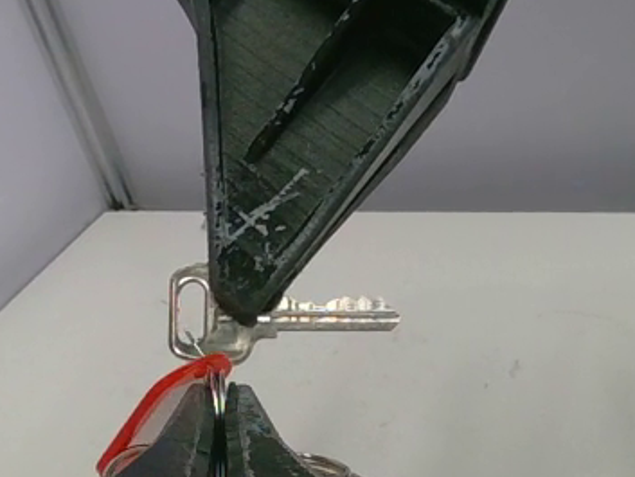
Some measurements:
[INFO] pixel (459, 236) depth estimate (millimetres): 652
[INFO] pixel (89, 222) / pixel (40, 171) distance (millimetres): 99
[INFO] depth to pixel (301, 162) (millimetres): 165
[INFO] nearer of pixel (89, 222) and pixel (522, 236): pixel (522, 236)
